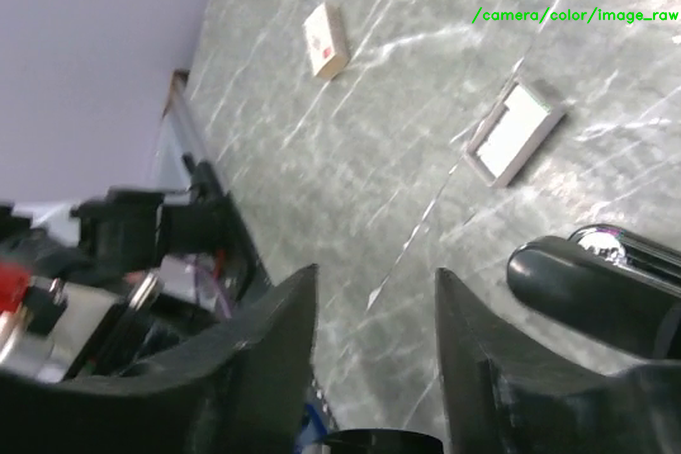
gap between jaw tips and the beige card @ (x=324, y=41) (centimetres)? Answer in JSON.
{"value_cm": 30.8}
